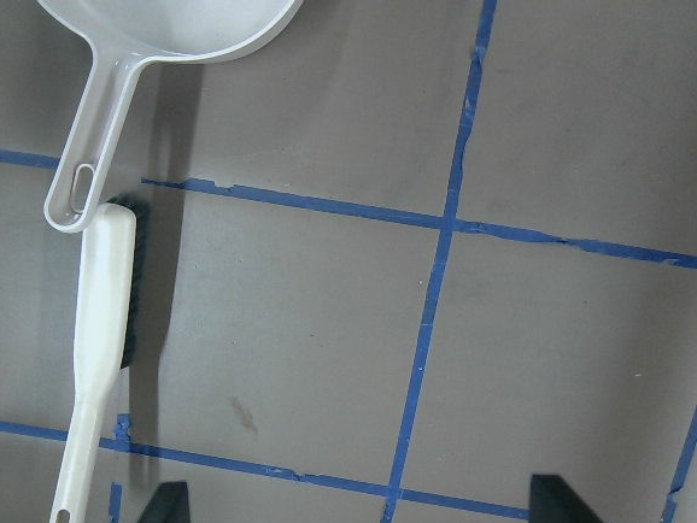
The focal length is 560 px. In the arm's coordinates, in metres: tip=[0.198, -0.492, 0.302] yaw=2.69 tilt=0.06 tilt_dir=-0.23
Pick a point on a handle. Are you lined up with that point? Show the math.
Handle: at (71, 204)
Going straight down, the gripper lands at: (349, 312)
Gap right in the image ≈ -0.188 m
Gap up in the image ≈ 0.091 m
Image right, in the arm's axes = (cos(yaw), sin(yaw)) = (cos(2.69), sin(2.69)) = (-0.900, 0.436)
Image up, in the arm's axes = (-sin(yaw), cos(yaw)) = (-0.436, -0.900)
Move = gap right * image right + gap up * image up = -0.188 * (-0.900, 0.436) + 0.091 * (-0.436, -0.900) = (0.130, -0.164) m
New position = tip + move = (0.198, -0.492) + (0.130, -0.164) = (0.328, -0.656) m
Length of the move = sqrt(0.130^2 + (-0.164)^2) = 0.209 m
Lined up (within 0.02 m)? 0.209 >= 0.02, so no
